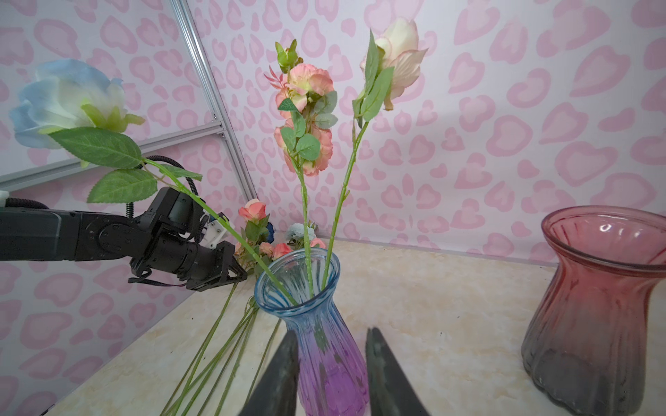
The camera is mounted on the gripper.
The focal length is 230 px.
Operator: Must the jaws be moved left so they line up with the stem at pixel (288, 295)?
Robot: Yes.
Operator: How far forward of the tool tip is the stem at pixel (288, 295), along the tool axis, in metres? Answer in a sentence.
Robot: Projected onto the approach axis, the distance from the fingertips to the stem at pixel (288, 295) comes to 0.141 m.
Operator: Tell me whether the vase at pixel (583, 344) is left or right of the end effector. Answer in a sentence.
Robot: With the gripper as reference, the vase at pixel (583, 344) sits to the right.
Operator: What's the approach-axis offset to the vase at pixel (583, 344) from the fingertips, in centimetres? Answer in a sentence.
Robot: Ignoring sideways offset, the vase at pixel (583, 344) is ahead of the fingertips along the approach axis by 9.2 cm.
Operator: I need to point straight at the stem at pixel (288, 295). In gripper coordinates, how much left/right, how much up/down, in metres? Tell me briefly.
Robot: It's 0.048 m left and 0.121 m down.
